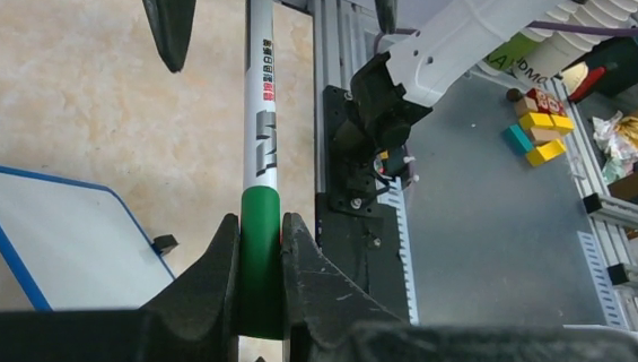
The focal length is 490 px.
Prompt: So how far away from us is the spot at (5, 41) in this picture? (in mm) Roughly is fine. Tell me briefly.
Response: The depth at the spot at (5, 41) is 491 mm.

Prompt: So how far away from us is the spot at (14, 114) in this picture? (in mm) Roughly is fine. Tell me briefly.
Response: The depth at the spot at (14, 114) is 460 mm.

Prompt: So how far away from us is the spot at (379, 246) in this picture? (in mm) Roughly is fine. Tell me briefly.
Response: The depth at the spot at (379, 246) is 613 mm.

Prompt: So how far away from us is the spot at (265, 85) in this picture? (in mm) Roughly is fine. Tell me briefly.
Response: The depth at the spot at (265, 85) is 160 mm.

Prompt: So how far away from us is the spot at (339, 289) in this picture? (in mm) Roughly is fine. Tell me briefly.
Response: The depth at the spot at (339, 289) is 93 mm.

